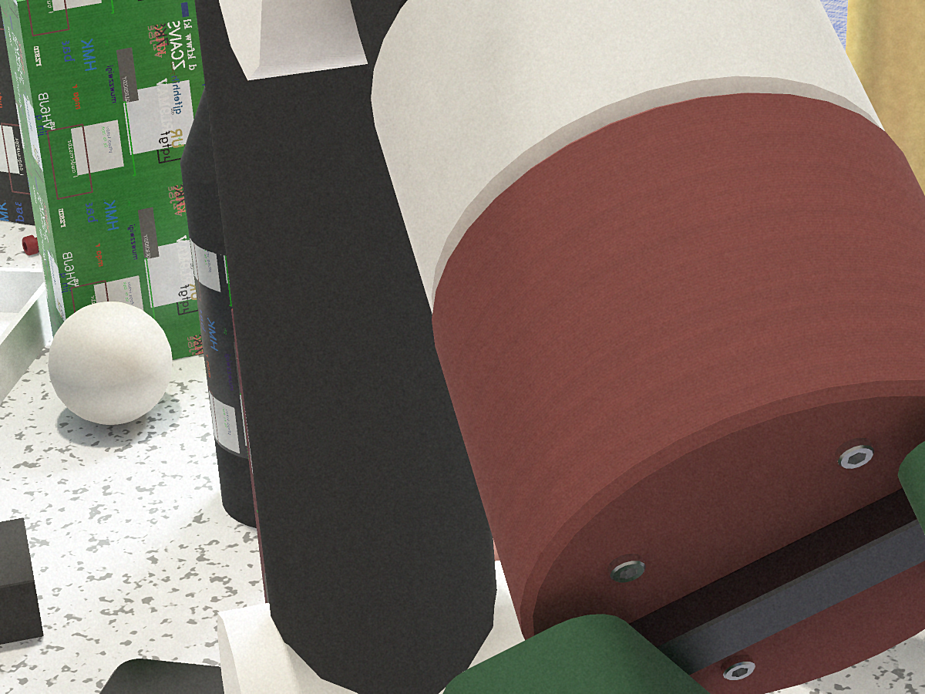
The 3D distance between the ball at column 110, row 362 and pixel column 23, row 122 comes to fifteen centimetres.
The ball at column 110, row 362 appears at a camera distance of one hundred seventeen centimetres.
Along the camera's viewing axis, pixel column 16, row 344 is one hundred twenty-six centimetres out.
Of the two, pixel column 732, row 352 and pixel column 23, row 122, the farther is pixel column 23, row 122.
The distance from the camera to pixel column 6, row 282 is one hundred thirty-three centimetres.
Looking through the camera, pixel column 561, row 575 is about thirty centimetres away.
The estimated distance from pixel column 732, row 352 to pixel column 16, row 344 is one hundred two centimetres.
